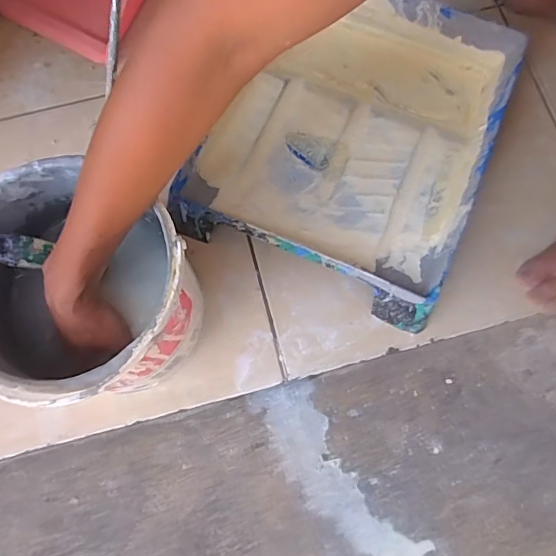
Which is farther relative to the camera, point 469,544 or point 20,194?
point 469,544

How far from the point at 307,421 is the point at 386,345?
0.439 ft

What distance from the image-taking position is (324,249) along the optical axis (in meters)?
0.52

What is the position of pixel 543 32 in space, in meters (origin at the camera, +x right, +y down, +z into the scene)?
(0.337, -0.312, 0.621)

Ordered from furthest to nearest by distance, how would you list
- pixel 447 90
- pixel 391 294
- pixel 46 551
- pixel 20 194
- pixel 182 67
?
pixel 447 90
pixel 46 551
pixel 391 294
pixel 20 194
pixel 182 67

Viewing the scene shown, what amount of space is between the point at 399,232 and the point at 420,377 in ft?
0.61

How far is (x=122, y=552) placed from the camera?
539mm

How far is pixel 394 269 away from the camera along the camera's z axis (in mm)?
511

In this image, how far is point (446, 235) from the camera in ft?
1.70

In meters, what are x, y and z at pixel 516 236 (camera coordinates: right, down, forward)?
(0.277, -0.049, 0.572)

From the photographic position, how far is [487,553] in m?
0.55

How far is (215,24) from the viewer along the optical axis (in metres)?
0.26

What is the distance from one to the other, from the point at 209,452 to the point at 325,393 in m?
0.15

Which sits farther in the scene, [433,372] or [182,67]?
[433,372]

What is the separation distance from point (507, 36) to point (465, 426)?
17.86 inches

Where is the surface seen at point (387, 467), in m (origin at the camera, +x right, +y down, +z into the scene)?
(0.125, 0.216, 0.567)

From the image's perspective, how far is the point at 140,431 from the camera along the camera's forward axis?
0.57 metres

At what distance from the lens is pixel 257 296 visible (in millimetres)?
545

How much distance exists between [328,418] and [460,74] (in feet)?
1.49

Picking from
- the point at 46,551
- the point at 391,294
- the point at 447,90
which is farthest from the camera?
the point at 447,90

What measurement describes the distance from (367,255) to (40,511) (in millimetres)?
459

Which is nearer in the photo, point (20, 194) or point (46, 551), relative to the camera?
point (20, 194)

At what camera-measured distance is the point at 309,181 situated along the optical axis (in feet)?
1.78
